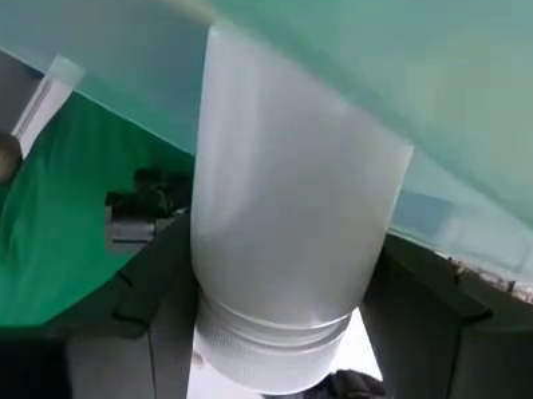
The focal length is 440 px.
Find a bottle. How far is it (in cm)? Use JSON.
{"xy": [281, 238], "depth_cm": 7.4}
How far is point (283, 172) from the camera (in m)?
0.07
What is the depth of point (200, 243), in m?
0.09
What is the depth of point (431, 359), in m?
0.07
